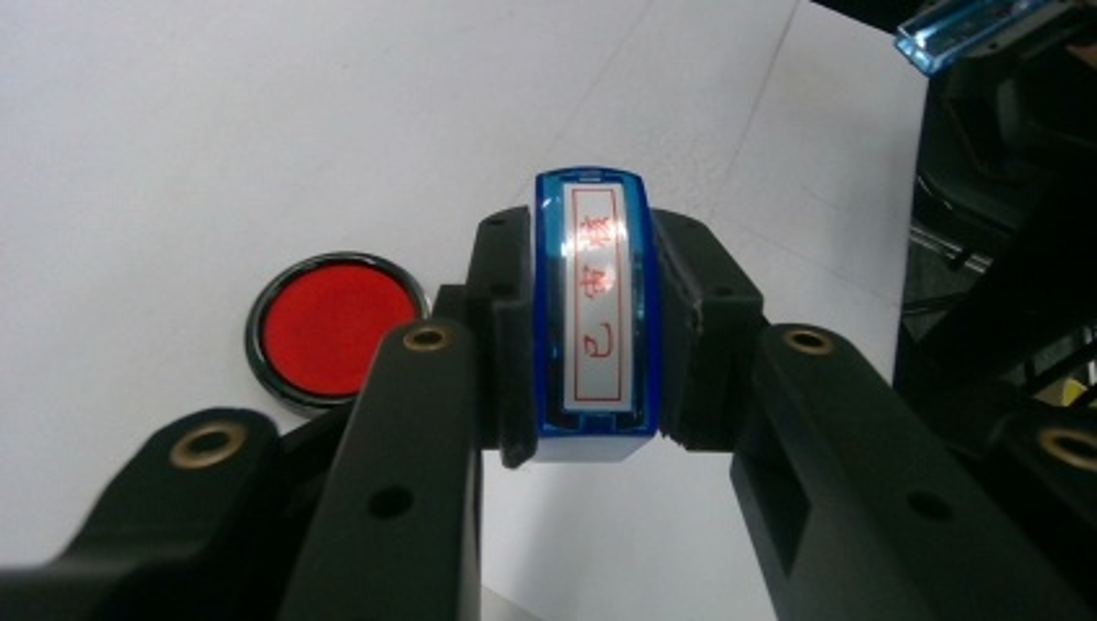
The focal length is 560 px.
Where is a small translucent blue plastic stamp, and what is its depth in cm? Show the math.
Pixel: (596, 278)
Edges: (597, 169), (597, 459)
Size in the image = 459 - 169 = 290 px
Real size ~ 5.7 cm
Distance = focal length * real size / size in the image = 560 * 5.7 / 290 = 11.0 cm
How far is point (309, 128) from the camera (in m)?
0.275
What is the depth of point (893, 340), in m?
0.277
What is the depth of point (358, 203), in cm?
25.8
